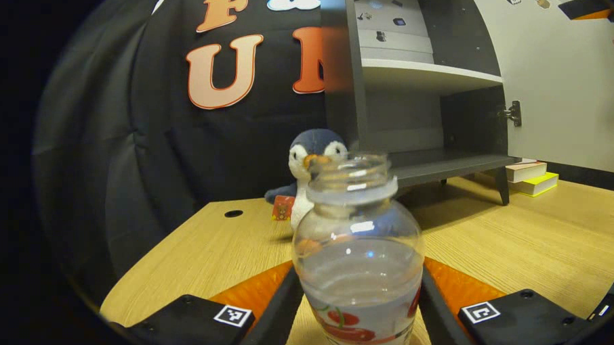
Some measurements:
The photo places the point at 369,34 at a depth of 517 mm.
The straight-line distance between the point at 369,34 and the point at 329,270 is 702 mm.
In this photo, of the point at 329,270 and the point at 237,188, the one closer to the camera is the point at 329,270.
In this photo, of the point at 528,108 and the point at 268,226, the more distant one is the point at 268,226.
In this image, the depth of the point at 296,51 is roughly 668 mm.
The point at 223,61 sits 674 mm from the camera.
